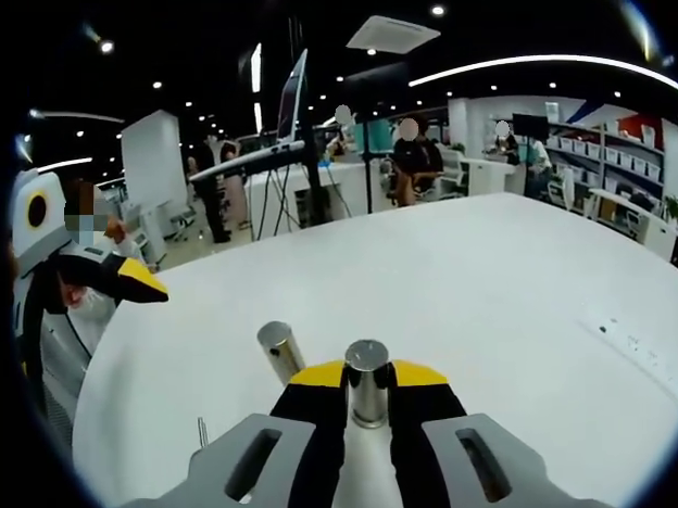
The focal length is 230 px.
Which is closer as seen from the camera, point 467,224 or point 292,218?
point 467,224

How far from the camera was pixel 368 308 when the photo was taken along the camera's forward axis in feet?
0.72

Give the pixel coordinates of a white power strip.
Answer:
(638, 344)

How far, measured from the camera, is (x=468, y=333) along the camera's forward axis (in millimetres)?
167

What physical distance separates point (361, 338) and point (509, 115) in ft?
19.70

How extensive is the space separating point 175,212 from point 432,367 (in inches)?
170.10

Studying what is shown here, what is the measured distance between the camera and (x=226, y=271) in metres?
0.33

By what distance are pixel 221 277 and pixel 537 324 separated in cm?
40.5

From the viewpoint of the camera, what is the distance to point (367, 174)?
5.381 ft

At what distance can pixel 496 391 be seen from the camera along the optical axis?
0.363ft

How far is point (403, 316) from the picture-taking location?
203mm

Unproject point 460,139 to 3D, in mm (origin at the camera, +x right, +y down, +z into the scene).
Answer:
(3006, -2952, 4727)

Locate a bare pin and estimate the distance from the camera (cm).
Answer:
(279,348), 10.7 cm

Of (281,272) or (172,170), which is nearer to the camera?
(281,272)

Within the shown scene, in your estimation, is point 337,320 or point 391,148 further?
point 391,148

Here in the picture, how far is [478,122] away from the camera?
4.18 meters

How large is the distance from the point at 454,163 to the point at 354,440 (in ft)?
12.61

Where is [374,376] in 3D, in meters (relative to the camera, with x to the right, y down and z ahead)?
(0.015, 0.056, 0.093)

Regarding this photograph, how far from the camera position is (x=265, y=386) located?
146 millimetres
